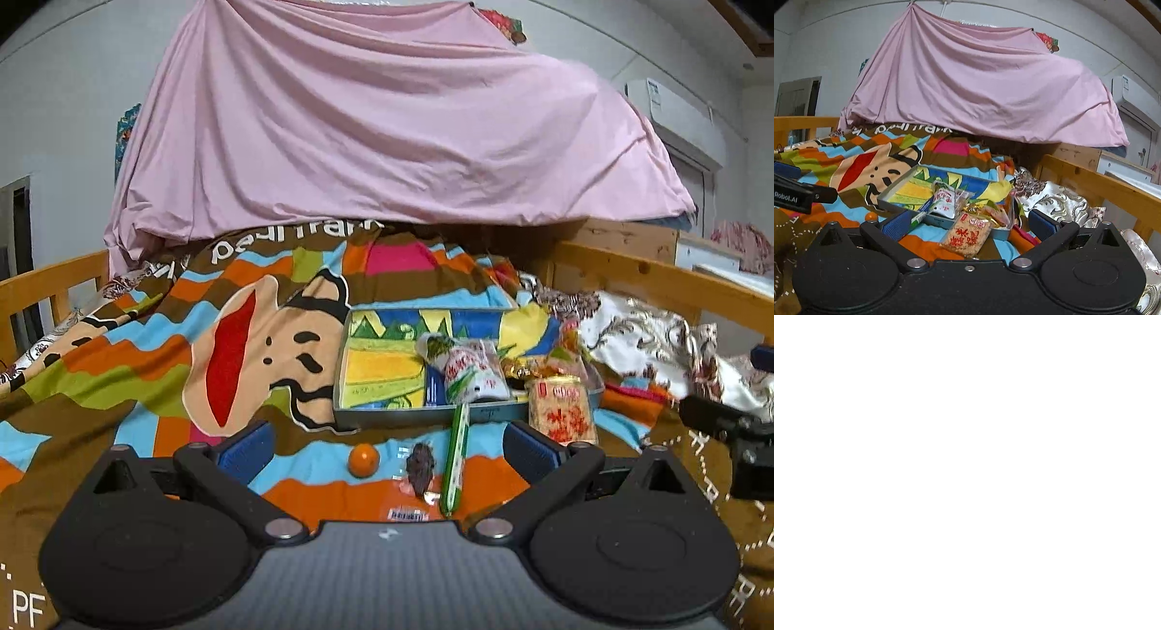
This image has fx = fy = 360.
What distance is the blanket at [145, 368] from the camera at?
Somewhere near 36.7 cm.
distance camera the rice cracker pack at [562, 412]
The depth is 35.9 cm.
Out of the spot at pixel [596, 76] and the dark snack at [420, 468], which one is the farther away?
That would be the spot at pixel [596, 76].
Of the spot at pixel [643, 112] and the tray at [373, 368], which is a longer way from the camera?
I think the spot at pixel [643, 112].
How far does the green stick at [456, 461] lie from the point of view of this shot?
32.2 cm.
